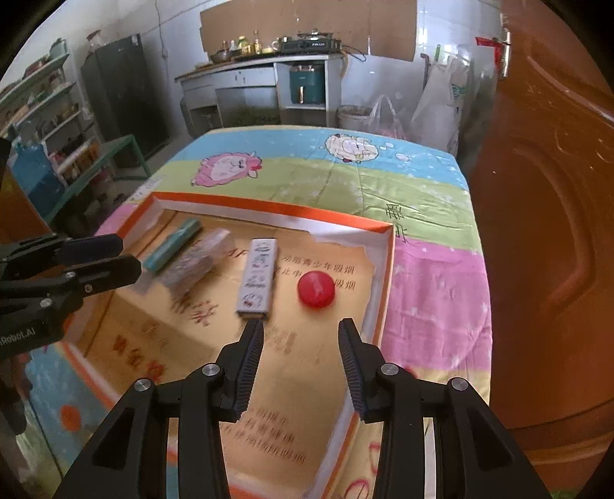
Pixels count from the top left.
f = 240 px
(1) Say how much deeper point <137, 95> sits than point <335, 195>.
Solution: Approximately 124.5 cm.
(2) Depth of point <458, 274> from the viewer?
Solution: Approximately 19.5 cm.
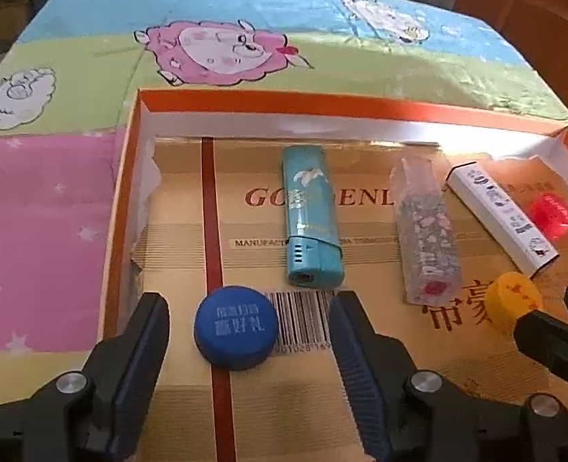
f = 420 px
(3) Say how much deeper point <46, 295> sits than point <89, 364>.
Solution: Approximately 6.7 cm.
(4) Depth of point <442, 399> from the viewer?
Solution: Approximately 7.5 cm.
